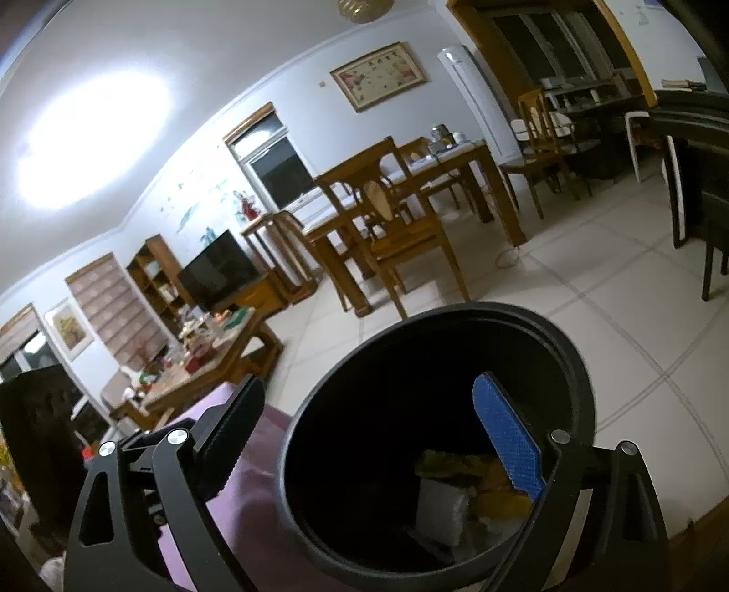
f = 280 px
### Checking: how far is the spot at (167, 207) from my camera right now, in meters? Round it.
3.4

### Estimate the real-world distance between the spot at (226, 257) and the cluttered coffee table at pixel (205, 360). [meters] Round it.
2.0

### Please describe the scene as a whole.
The photograph shows a tilted view of a home interior with a pale tiled floor, white walls, and wooden furniture, including a dining table with chairs and a cluttered coffee table near a television. In the foreground, a gripper's two fingers are on either side of a round black bin with a few items at the bottom.

### In this picture, how far from the camera is the cluttered coffee table at pixel (205, 360), in meters? Round it.
1.8

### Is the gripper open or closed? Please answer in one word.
Open

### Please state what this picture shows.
The picture shows a gripper positioned over a black bin containing some discarded items, with a furnished living and dining area in the background.

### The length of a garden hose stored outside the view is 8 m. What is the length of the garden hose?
8 m

